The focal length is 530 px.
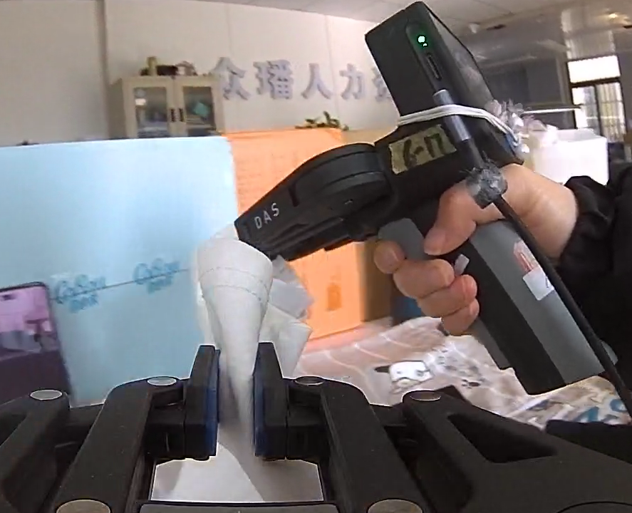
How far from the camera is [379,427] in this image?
0.284ft

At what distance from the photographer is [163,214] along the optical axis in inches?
20.74

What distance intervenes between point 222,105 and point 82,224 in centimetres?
400.0

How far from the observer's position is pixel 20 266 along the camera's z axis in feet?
1.340

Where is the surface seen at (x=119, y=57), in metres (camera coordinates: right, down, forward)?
(-1.595, -1.648, 3.966)

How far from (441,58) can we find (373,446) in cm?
21.2

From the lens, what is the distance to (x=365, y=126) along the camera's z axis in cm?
563.3

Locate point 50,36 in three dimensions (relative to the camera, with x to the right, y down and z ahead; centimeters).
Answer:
(-208.9, -176.8, 362.8)

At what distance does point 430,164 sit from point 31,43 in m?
4.334

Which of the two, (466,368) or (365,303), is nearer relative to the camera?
(466,368)

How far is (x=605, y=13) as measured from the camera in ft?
16.248

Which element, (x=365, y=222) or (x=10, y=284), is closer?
(x=365, y=222)

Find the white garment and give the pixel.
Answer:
[236,308]

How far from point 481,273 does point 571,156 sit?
910 millimetres

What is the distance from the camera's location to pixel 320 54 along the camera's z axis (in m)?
5.225

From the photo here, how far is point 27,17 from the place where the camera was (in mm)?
3493

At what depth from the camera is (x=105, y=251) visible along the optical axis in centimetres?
47.4

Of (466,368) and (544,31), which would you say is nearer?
(466,368)
